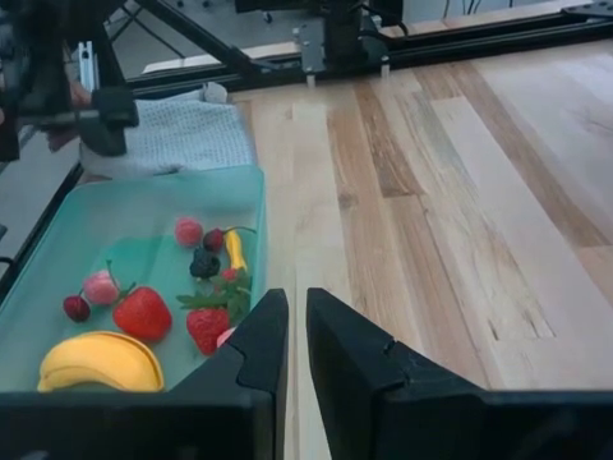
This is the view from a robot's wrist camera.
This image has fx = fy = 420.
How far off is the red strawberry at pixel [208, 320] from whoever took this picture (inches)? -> Roughly 10.0 inches from the viewpoint.
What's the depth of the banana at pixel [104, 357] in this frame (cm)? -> It's 29.2 centimetres away.
